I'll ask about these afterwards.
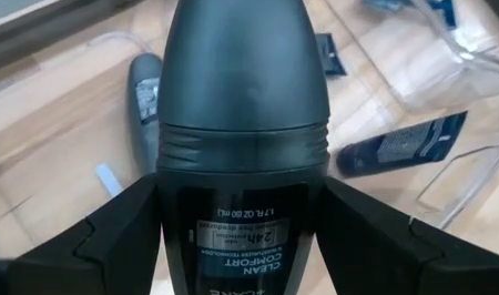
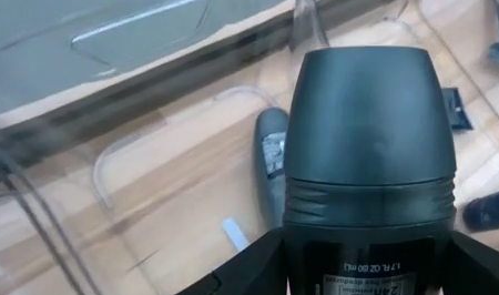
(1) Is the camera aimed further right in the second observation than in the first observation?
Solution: no
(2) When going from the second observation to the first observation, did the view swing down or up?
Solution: down
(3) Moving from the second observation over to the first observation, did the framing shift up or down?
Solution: down
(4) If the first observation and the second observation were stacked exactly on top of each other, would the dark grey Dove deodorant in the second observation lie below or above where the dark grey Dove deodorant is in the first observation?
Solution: below
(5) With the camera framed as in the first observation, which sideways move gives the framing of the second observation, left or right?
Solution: left
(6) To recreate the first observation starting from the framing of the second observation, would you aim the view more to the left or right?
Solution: right
